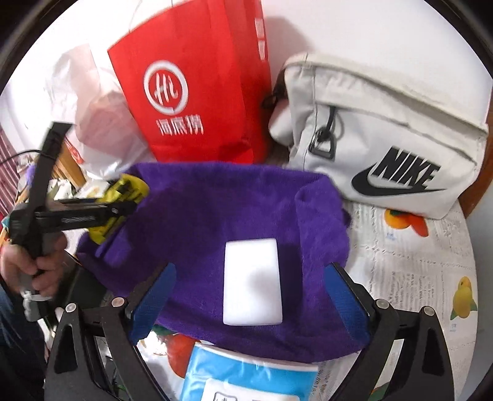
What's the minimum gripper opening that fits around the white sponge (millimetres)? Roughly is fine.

50 millimeters.

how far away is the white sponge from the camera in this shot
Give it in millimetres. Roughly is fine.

156 millimeters.

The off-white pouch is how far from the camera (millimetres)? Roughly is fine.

154 millimeters.

